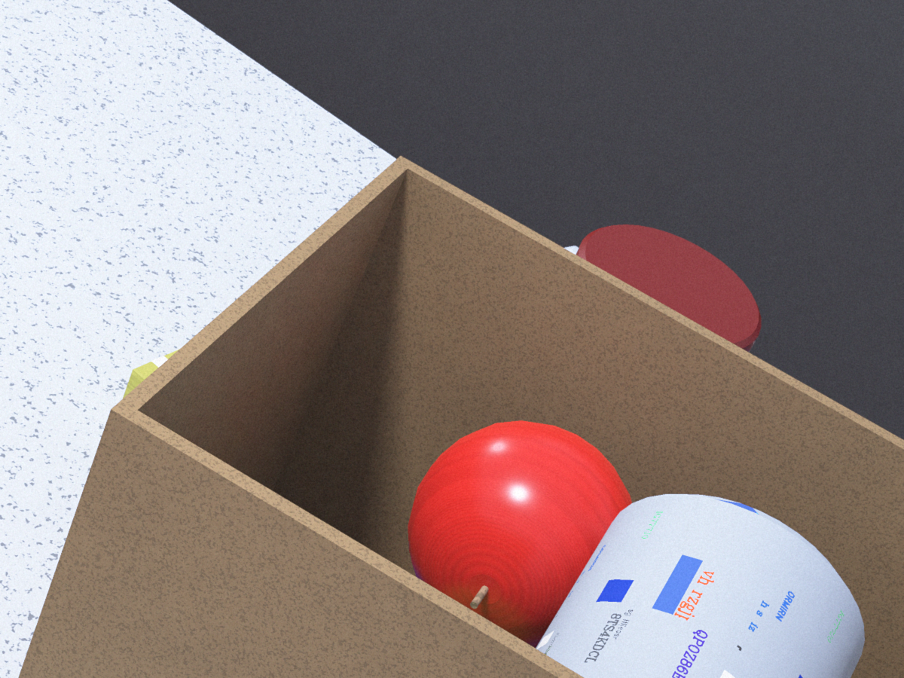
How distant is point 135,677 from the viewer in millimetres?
593

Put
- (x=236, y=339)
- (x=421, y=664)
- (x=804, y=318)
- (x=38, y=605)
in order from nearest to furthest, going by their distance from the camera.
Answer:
(x=421, y=664) → (x=236, y=339) → (x=38, y=605) → (x=804, y=318)

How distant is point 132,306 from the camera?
2.878 ft

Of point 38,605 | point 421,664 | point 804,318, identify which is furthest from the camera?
point 804,318

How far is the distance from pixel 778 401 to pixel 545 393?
0.087 m

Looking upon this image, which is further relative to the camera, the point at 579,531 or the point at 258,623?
the point at 579,531

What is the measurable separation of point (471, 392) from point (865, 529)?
0.151 m

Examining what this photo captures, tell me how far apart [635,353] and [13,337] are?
277mm

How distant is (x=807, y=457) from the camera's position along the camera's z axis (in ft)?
2.294

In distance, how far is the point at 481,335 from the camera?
28.71 inches

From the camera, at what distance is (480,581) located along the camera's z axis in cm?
65.0

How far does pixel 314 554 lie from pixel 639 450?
0.683 feet

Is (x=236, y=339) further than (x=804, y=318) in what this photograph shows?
No

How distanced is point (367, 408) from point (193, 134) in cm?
29.1

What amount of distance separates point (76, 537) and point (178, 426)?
0.163 ft

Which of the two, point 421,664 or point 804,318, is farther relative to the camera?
point 804,318

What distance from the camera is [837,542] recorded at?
709 mm

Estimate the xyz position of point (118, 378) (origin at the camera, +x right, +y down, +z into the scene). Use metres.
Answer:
(-0.139, 0.016, 0.835)

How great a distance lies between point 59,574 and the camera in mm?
587

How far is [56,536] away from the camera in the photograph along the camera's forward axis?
75.0cm

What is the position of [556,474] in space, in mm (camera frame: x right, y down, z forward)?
(34, 44, 651)

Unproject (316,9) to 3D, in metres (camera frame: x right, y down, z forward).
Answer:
(-0.095, -0.229, 1.394)

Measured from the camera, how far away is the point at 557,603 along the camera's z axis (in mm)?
650
